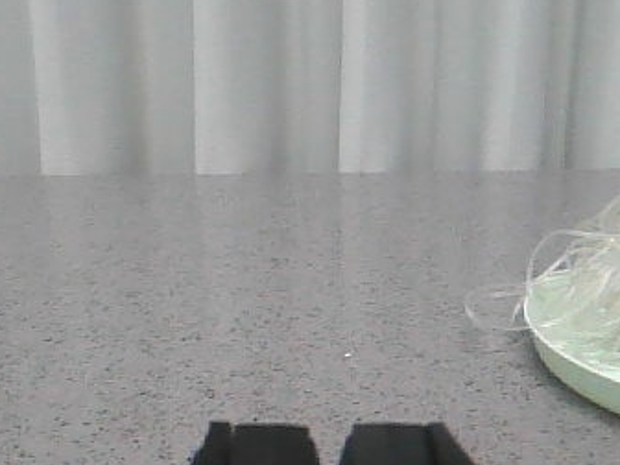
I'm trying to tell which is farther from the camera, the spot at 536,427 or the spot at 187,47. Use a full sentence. Of the spot at 536,427 and the spot at 187,47, the one with the larger depth is the spot at 187,47.
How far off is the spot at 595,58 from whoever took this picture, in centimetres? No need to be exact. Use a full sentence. From the viewpoint of this photo, the spot at 595,58 is 81 cm away.
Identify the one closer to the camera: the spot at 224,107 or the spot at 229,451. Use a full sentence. The nearer to the camera, of the spot at 224,107 and the spot at 229,451, is the spot at 229,451.
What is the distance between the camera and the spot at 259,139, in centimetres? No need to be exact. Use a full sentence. The spot at 259,139 is at a depth of 81 cm.
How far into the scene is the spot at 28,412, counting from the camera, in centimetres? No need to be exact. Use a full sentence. The camera's distance to the spot at 28,412 comes out to 37 cm.
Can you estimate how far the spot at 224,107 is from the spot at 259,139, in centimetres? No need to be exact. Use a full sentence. The segment joining the spot at 259,139 and the spot at 224,107 has a length of 4 cm.
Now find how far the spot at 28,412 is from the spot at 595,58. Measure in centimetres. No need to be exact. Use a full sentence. In the real scene, the spot at 595,58 and the spot at 28,412 are separated by 62 cm, point to point.
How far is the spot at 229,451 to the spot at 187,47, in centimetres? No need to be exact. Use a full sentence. As the crow flies, the spot at 229,451 to the spot at 187,47 is 71 cm.
